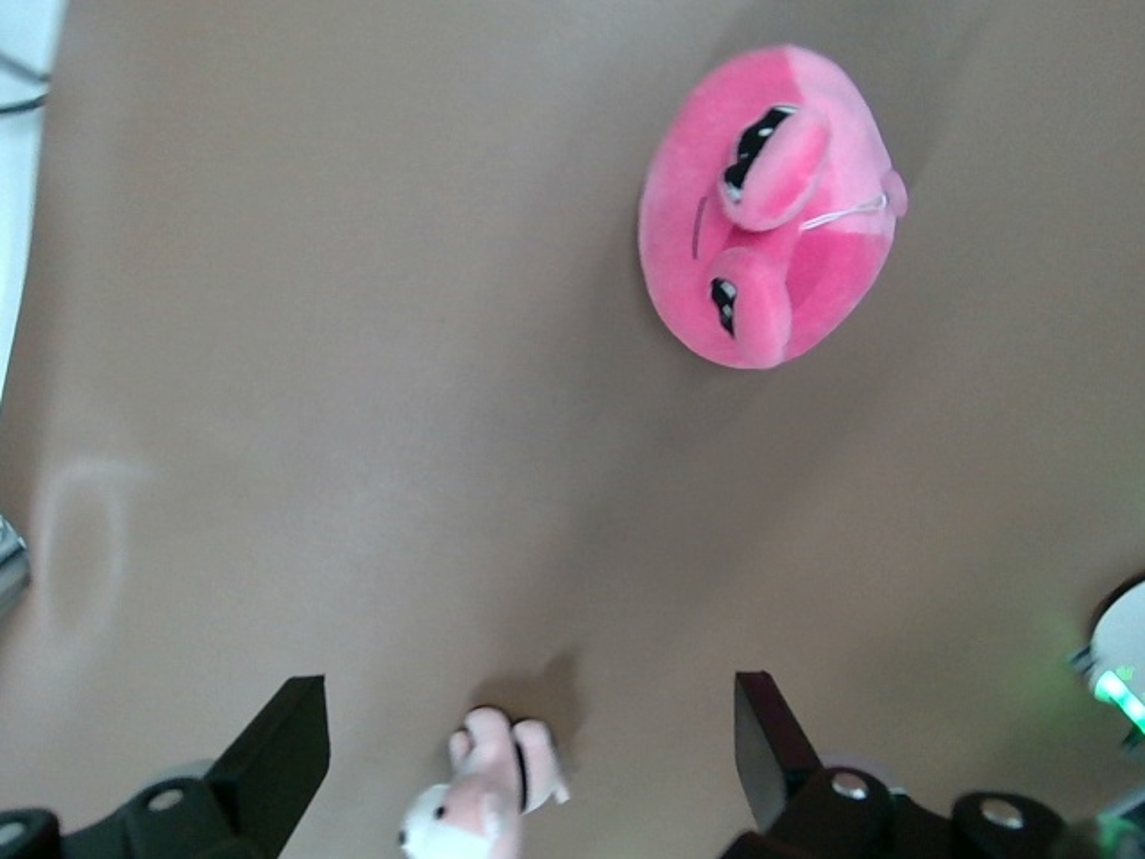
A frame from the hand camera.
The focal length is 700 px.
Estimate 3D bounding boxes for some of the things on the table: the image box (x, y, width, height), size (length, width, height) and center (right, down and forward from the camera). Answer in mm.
1. pink plush toy: [639, 47, 268, 322]; [156, 147, 182]; [108, -128, 408] mm

